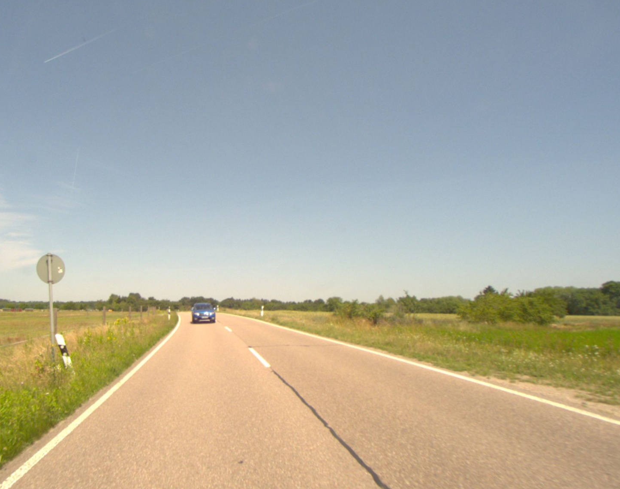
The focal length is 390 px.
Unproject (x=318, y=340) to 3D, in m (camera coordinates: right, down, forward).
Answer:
(0.26, 3.87, 15.94)

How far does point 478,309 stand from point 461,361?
114 ft

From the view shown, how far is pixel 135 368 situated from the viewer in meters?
9.24

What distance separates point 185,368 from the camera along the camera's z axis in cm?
925

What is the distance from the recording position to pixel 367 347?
12.8 metres

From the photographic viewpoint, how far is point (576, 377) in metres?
8.21

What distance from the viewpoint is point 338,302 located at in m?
30.1

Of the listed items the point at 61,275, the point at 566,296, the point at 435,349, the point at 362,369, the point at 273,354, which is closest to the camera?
the point at 61,275

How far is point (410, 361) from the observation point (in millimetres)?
10225

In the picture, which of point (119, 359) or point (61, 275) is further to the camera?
point (119, 359)

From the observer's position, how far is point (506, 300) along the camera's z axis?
4360 cm

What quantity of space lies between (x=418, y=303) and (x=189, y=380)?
30.4 metres

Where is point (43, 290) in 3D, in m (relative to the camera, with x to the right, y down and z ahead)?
(-5.19, 0.82, 6.68)

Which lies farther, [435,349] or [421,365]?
[435,349]

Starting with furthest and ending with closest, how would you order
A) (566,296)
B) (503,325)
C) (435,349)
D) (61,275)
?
1. (566,296)
2. (503,325)
3. (435,349)
4. (61,275)

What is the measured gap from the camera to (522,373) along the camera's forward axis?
27.9ft

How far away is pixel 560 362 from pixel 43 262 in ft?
35.9

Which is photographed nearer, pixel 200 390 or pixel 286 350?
pixel 200 390

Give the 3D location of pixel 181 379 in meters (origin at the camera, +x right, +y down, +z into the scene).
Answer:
(-2.86, 2.96, 8.01)

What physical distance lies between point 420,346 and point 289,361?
397 centimetres

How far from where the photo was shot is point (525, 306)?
43.6 meters

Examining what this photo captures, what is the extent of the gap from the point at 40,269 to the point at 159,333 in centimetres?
1185

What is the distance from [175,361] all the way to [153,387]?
357 cm
